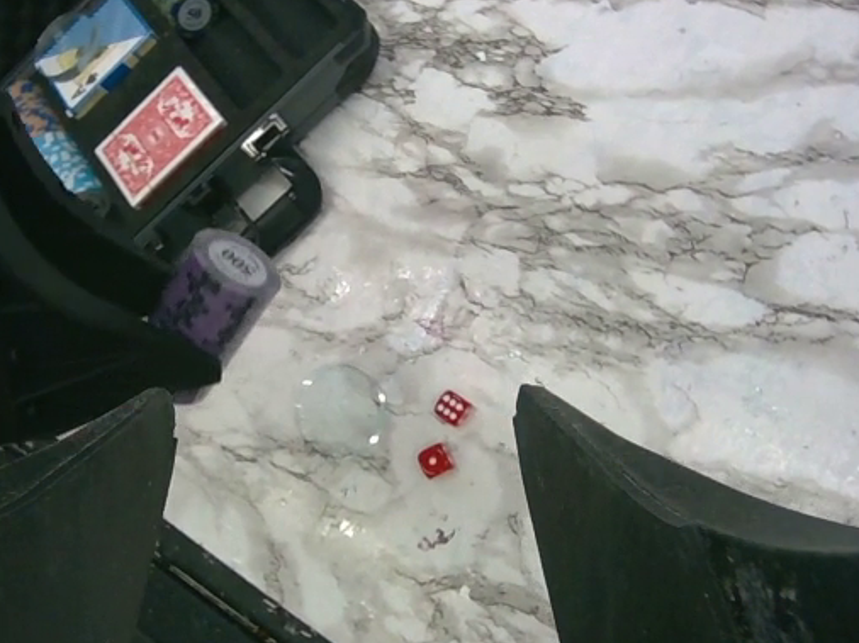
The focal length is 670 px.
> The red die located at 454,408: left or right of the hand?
right
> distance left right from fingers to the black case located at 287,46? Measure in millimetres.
53 millimetres left
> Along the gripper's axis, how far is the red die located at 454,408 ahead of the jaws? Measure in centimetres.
14.1 centimetres
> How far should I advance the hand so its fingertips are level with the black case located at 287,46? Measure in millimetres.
389 millimetres
